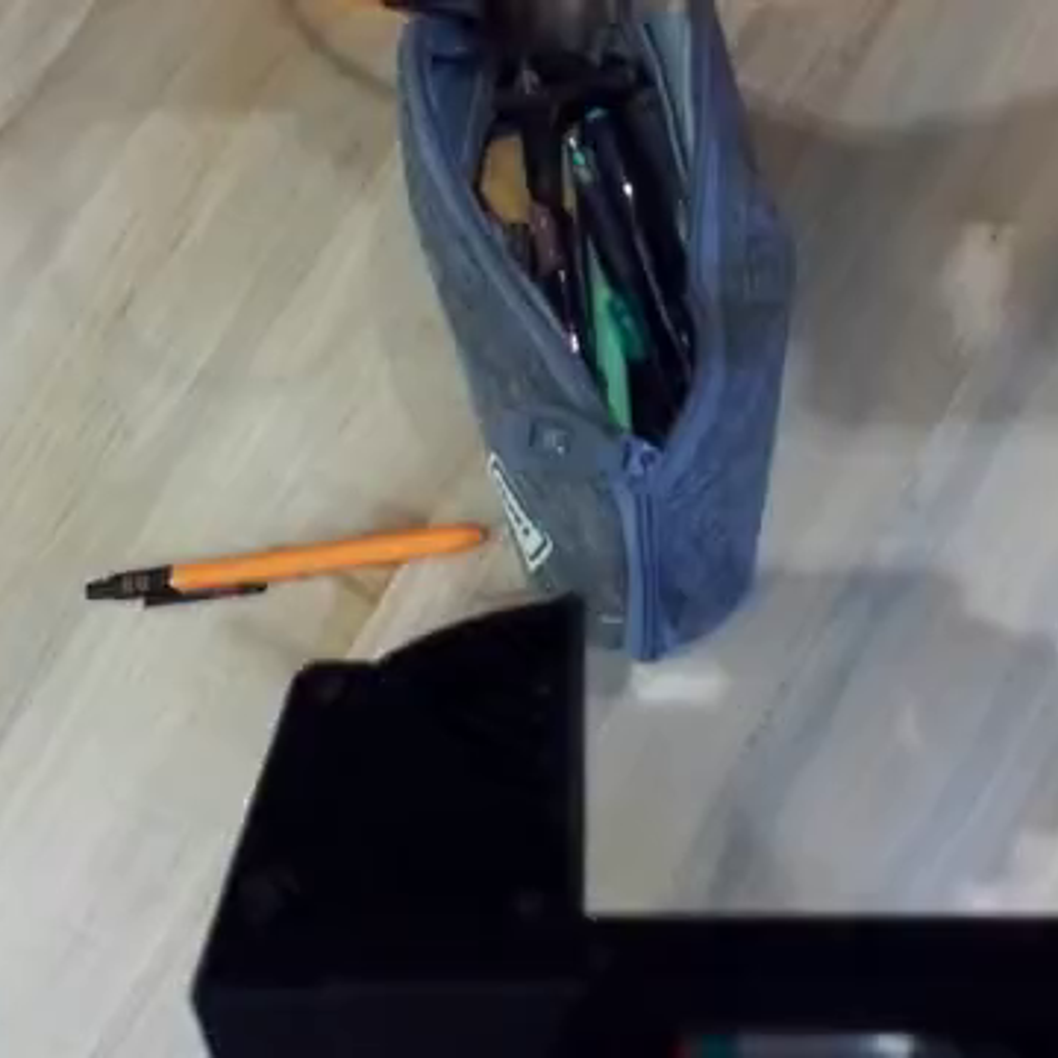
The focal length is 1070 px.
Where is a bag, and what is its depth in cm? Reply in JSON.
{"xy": [633, 512], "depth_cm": 29.8}
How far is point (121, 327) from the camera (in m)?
0.407
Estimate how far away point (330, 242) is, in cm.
40.5
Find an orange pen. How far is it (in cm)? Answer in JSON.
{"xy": [195, 583], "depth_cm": 38.3}
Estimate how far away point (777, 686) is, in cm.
37.3
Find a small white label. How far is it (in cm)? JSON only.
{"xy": [533, 545], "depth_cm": 34.0}
